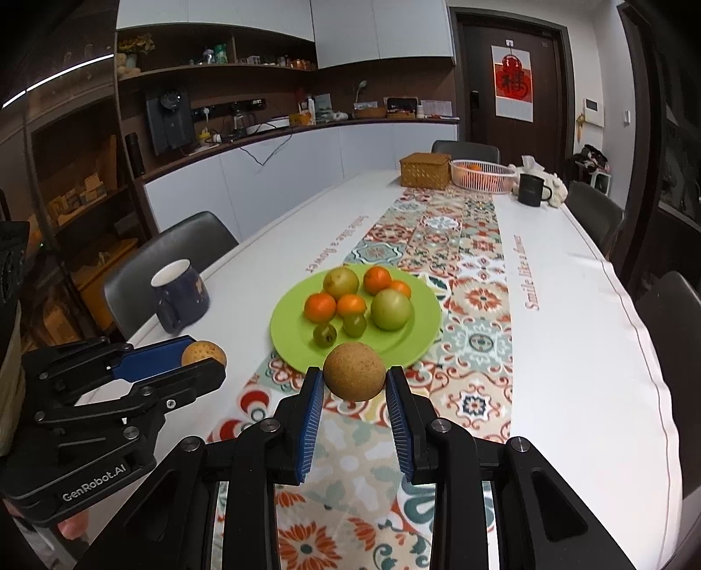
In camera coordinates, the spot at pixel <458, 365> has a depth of 28.6 cm.
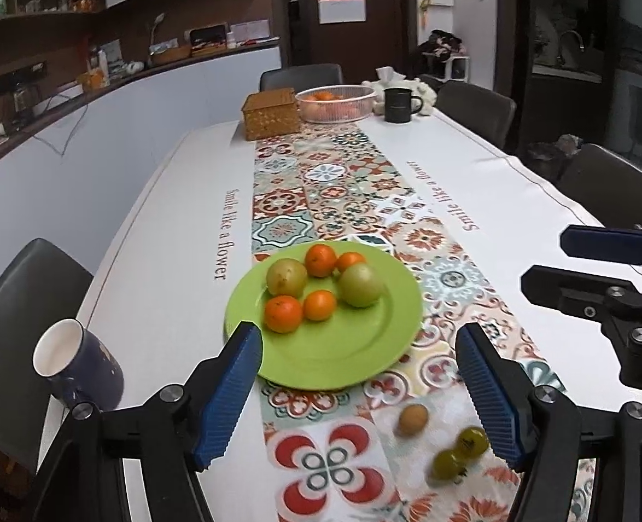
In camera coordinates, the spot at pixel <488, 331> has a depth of 33.0 cm.
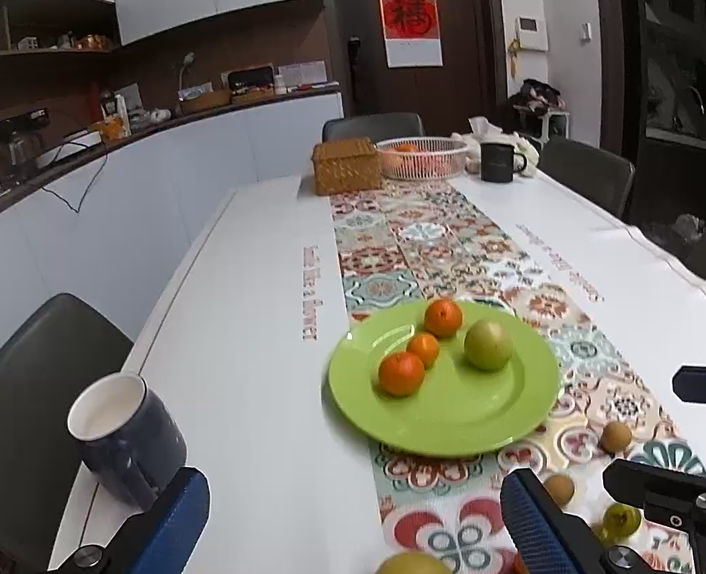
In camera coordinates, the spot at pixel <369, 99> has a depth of 229.8 cm.
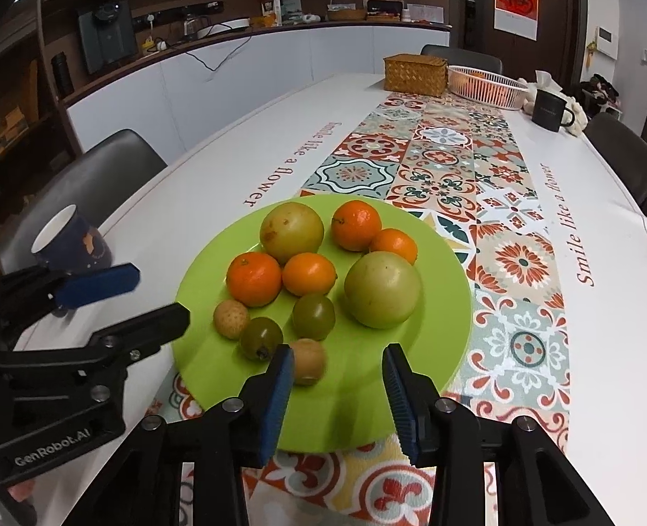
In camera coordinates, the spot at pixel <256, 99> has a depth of 123.2 cm.
